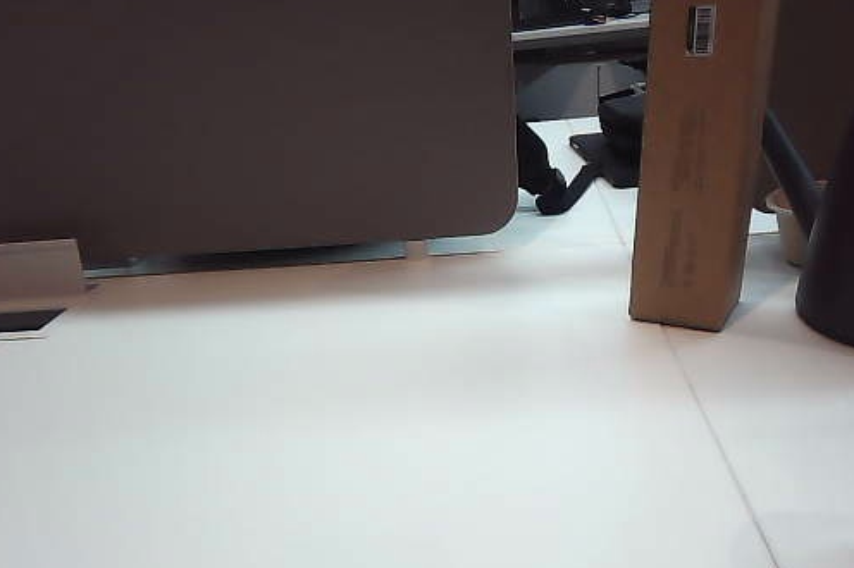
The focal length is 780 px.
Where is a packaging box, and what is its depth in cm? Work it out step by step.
Pixel: (710, 28)
Edge pixels: (643, 150), (756, 158)
Size in pixels = √((756 - 643)² + (158 - 150)²) = 113 px
True size ≈ 7.2 cm
Distance = focal length · true size / size in pixels = 780 · 7.2 / 113 = 49.7 cm
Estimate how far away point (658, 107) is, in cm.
51.4
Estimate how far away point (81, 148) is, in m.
0.72
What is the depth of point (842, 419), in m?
0.45
